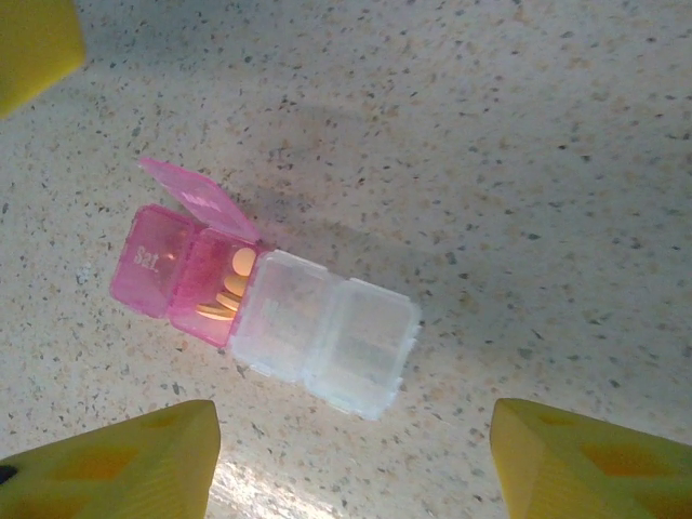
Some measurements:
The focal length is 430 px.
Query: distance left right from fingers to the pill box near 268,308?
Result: 0.028 m to the left
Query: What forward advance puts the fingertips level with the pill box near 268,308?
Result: approx. 0.053 m
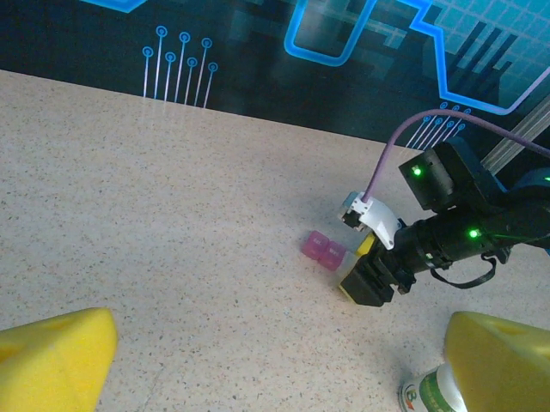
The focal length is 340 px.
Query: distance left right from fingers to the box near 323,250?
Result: 0.061 m to the right
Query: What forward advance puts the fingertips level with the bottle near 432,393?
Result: approx. 0.155 m
